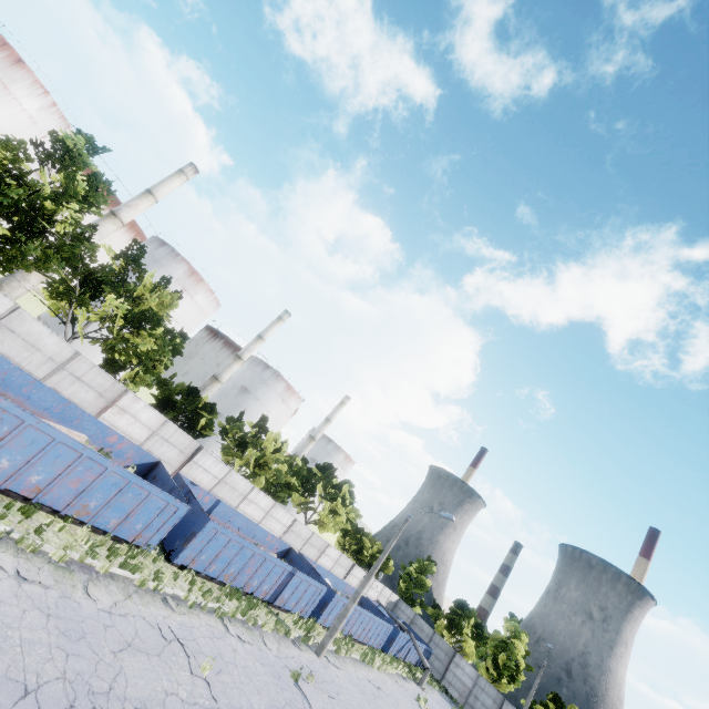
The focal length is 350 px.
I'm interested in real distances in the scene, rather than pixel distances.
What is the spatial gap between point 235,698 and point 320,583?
13300mm

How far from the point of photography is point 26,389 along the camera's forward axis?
13727 mm

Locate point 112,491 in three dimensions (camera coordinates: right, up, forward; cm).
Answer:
(-871, -492, 1275)

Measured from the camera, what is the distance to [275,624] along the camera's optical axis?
725 inches

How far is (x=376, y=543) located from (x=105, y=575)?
4147cm

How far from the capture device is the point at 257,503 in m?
26.4

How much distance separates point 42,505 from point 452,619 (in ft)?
165

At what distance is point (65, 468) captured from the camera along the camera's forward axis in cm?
1160

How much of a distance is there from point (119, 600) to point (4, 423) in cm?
625

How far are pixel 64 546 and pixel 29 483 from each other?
2327mm

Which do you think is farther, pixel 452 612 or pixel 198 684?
pixel 452 612

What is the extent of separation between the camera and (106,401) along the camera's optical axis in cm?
1798

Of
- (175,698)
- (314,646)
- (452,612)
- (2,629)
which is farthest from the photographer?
(452,612)

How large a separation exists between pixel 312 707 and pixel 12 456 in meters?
14.3

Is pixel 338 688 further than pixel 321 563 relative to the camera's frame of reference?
No

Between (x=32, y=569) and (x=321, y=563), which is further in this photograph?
(x=321, y=563)

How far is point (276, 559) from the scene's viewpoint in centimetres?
1920

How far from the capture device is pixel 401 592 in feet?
156

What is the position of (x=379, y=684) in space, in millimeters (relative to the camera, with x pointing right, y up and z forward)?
(1639, -21673, 23312)

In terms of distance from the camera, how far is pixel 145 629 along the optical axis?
34.6 feet

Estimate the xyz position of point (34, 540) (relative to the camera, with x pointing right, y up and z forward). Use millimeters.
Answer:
(-8966, -5206, 9945)

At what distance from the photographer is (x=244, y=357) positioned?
188 ft

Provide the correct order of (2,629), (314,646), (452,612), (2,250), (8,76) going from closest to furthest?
(2,629) < (2,250) < (314,646) < (8,76) < (452,612)
